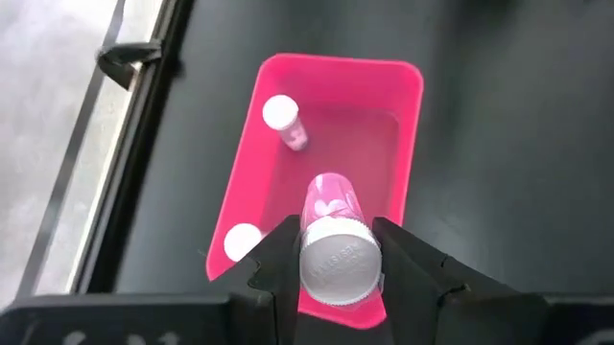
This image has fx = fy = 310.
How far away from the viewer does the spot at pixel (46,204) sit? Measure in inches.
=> 55.9in
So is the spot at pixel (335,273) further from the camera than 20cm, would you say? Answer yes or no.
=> no
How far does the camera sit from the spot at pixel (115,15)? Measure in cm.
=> 163.9cm
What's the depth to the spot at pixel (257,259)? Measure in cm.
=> 7.2cm
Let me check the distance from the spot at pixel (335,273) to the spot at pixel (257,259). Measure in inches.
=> 1.3in
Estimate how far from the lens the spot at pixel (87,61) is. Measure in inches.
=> 62.9in
